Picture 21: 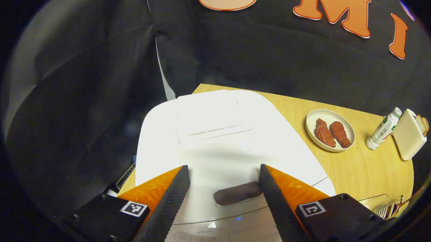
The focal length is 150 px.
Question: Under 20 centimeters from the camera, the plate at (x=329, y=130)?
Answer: No

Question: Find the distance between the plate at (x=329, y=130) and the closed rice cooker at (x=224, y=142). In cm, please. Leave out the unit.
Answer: 41.7

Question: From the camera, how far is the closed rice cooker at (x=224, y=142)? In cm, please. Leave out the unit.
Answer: 19.0

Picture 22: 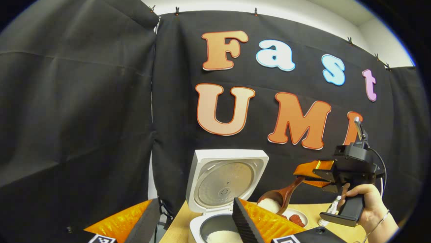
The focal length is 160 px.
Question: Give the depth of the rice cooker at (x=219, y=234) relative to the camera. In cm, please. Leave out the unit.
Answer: 43.5

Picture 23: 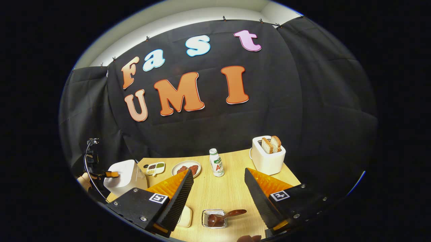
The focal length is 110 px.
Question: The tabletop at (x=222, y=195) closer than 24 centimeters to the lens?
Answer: No

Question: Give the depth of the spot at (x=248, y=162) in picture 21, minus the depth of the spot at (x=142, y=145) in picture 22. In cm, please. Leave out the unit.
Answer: -63.4

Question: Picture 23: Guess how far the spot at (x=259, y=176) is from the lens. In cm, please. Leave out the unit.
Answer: 11.0

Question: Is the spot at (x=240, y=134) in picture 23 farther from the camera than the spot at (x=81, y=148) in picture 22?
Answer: Yes

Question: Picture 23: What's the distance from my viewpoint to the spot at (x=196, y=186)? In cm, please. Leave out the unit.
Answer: 46.3

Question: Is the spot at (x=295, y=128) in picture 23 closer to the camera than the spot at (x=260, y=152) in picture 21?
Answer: No

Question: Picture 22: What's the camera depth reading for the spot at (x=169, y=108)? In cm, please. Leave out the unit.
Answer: 86.7

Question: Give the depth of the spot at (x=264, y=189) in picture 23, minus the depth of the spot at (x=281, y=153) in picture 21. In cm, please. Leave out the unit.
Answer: -8.6

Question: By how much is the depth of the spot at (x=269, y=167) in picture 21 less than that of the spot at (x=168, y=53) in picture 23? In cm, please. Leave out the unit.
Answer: 46.4

